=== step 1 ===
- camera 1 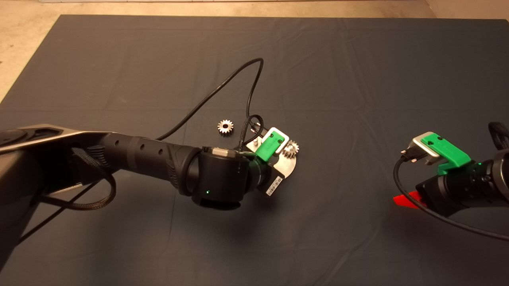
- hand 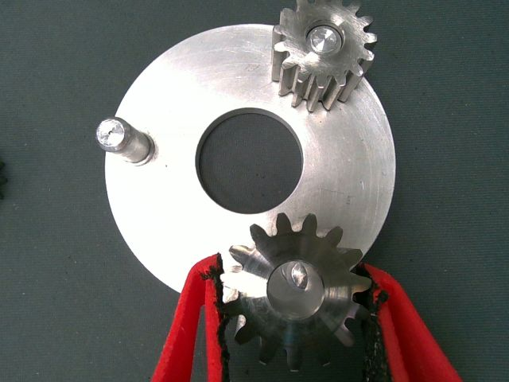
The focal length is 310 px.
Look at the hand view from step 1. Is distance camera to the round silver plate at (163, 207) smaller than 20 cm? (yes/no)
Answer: Yes.
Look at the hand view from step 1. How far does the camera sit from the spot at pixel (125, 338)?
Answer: Roughly 14.0 cm.
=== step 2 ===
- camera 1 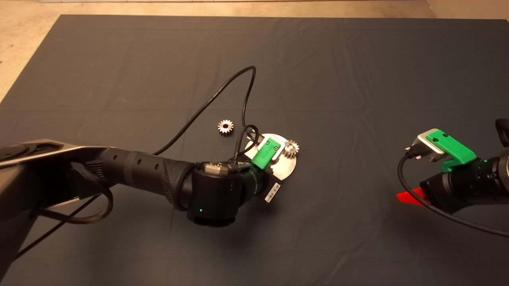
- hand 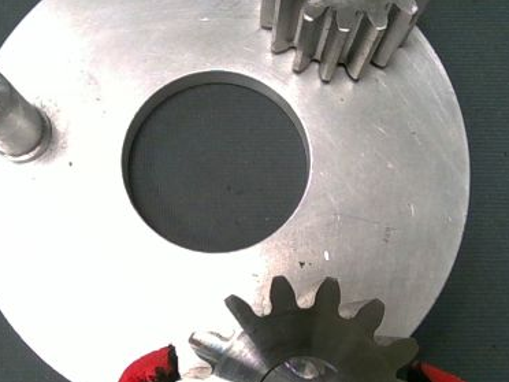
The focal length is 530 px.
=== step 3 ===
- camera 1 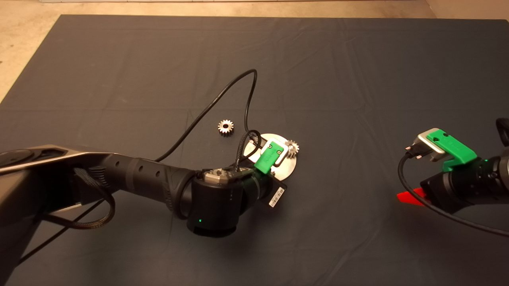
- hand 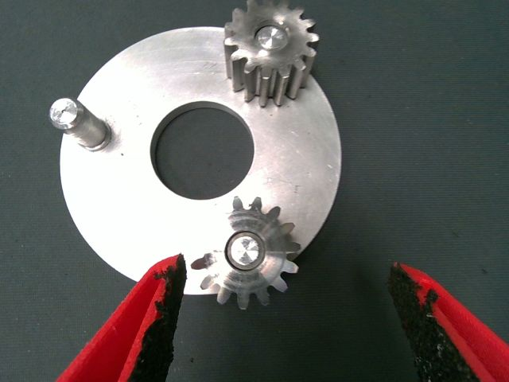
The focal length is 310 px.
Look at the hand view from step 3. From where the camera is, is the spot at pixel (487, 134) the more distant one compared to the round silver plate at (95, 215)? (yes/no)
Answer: Yes.
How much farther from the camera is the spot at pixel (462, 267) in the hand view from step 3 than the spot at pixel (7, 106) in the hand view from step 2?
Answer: 3.1 cm.
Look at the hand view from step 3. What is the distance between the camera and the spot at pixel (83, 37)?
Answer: Roughly 16.0 cm.
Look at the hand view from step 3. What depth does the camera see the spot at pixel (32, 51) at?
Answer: Roughly 15.7 cm.
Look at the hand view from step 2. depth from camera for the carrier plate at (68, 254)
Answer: Roughly 13.1 cm.
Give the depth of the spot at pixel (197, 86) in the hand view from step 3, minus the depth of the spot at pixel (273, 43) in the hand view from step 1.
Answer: 2.7 cm.
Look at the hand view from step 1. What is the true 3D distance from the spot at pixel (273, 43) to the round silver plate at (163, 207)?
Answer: Roughly 8.2 cm.
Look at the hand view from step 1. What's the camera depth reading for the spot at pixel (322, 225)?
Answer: Roughly 13.6 cm.
